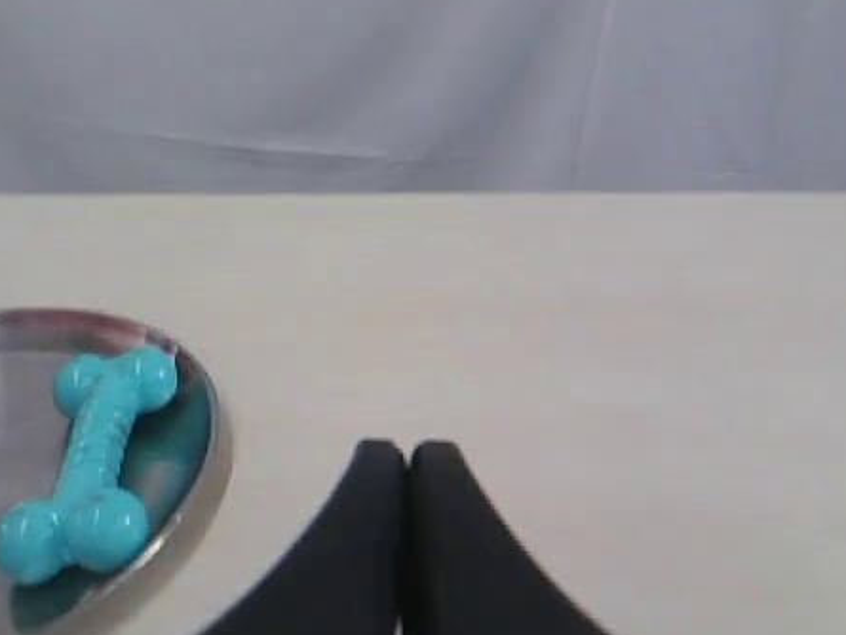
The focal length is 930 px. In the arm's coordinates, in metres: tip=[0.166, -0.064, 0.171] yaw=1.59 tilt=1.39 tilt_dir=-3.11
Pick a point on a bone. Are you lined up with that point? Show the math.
Bone: pixel (88, 461)
Where the gripper would land if it went straight down: below the picture
Error right in the picture ~ -0.141 m
Error up in the picture ~ 0.224 m
Picture right, in the arm's axes = (cos(yaw), sin(yaw)) = (cos(1.59), sin(1.59)) = (-0.019, 1.000)
Picture up, in the arm's axes = (-sin(yaw), cos(yaw)) = (-1.000, -0.019)
Move = error right * picture right + error up * picture up = -0.141 * (-0.019, 1.000) + 0.224 * (-1.000, -0.019) = (-0.221, -0.145) m
Goal = tip + move = (0.166, -0.064) + (-0.221, -0.145) = (-0.055, -0.209) m
Distance to move = sqrt((-0.221)**2 + (-0.145)**2) = 0.264 m
Lined up (within 0.02 m)? 0.264 >= 0.02, so no
